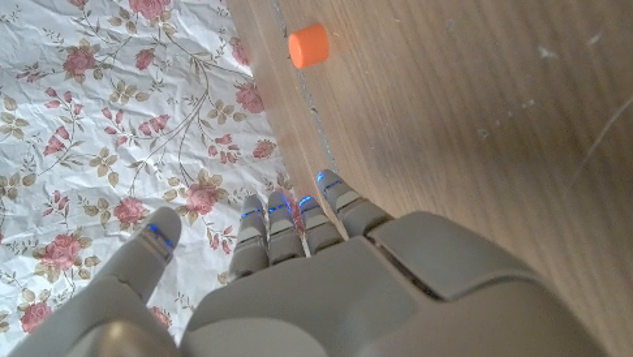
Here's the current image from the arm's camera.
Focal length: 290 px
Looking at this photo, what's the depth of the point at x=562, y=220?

12.3 centimeters.

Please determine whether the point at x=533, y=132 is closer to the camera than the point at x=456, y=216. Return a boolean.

True

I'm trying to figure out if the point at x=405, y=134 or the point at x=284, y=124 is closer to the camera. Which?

The point at x=405, y=134.

